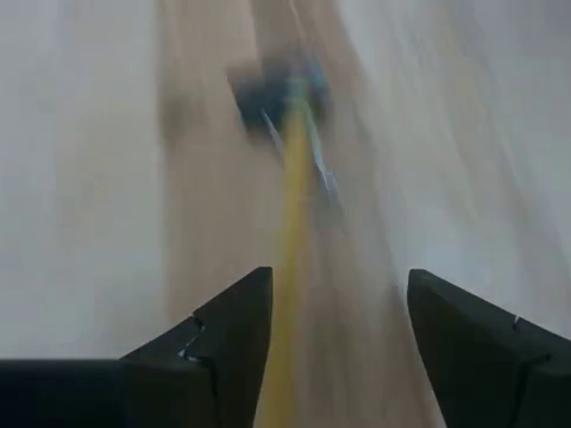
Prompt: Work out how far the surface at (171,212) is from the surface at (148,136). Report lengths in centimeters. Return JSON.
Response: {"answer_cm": 3.5}

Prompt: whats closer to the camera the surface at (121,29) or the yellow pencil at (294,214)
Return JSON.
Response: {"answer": "yellow pencil at (294,214)"}

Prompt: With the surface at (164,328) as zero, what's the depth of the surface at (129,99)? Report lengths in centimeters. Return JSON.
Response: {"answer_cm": 3.1}

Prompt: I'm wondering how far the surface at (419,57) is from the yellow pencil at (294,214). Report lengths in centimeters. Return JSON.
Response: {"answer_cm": 8.1}

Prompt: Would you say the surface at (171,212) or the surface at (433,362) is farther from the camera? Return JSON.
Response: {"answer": "surface at (171,212)"}

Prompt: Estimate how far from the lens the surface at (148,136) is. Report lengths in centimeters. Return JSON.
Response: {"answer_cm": 15.8}

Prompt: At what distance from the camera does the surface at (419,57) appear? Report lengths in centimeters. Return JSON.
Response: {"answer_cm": 15.1}

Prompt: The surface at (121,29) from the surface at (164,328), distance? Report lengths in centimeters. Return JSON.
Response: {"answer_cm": 13.5}

